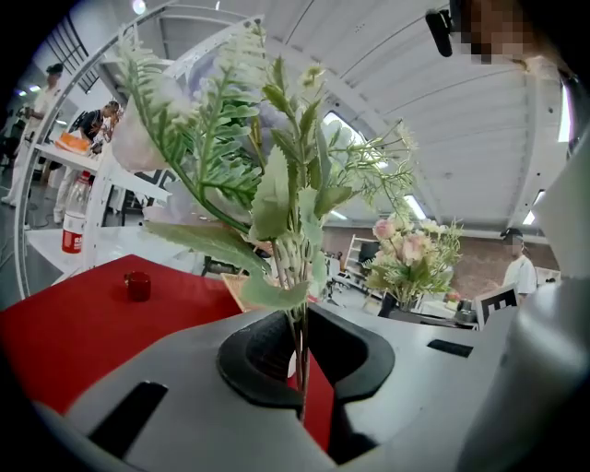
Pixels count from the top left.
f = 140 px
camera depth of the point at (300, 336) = 3.7 inches.
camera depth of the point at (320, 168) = 3.9 inches.
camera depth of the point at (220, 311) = 12.2 inches.
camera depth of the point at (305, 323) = 3.7 inches.
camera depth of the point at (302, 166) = 3.9 inches.
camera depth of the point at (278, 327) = 3.2 inches.
